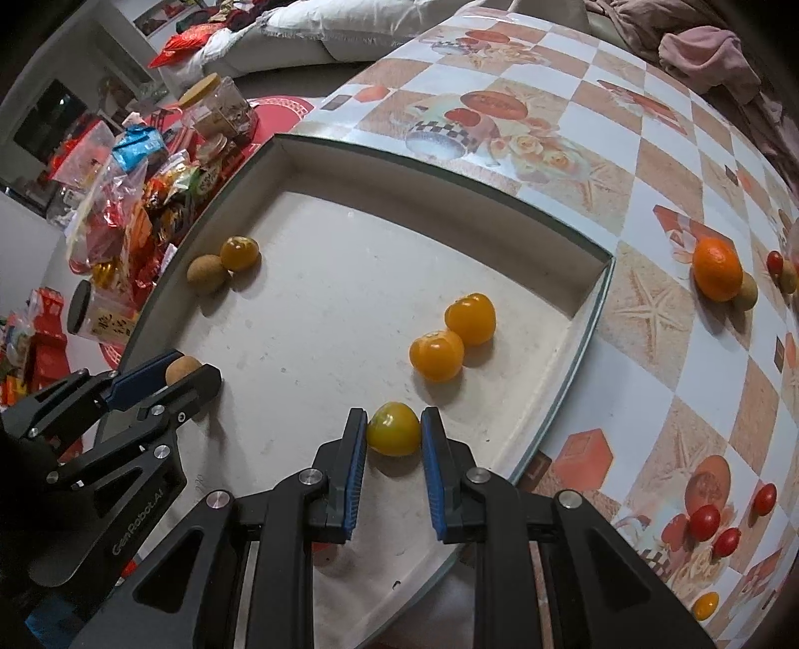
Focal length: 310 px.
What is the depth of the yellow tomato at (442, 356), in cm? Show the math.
True size: about 2.2 cm
Edges: (409, 356), (463, 356)
Size in pixels = 463 - 409 = 54 px
Distance = focal length * true size / size in pixels = 310 * 2.2 / 54 = 12.6 cm
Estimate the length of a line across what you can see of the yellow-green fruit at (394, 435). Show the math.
True size: about 2.1 cm
Edges: (394, 402), (394, 456)
Size in pixels = 456 - 402 = 54 px
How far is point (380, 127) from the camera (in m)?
0.187
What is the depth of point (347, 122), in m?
0.196
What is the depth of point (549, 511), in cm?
6.3
